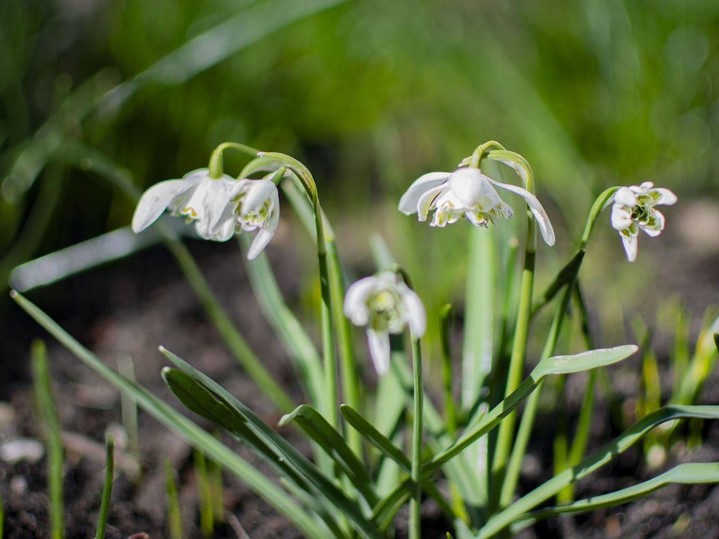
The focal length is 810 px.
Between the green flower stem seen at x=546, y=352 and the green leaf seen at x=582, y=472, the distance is twenty-nine millimetres.
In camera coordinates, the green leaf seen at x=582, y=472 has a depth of one hundred eighty-two millimetres.
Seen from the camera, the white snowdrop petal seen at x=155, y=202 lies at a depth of one hundred sixty-five millimetres.
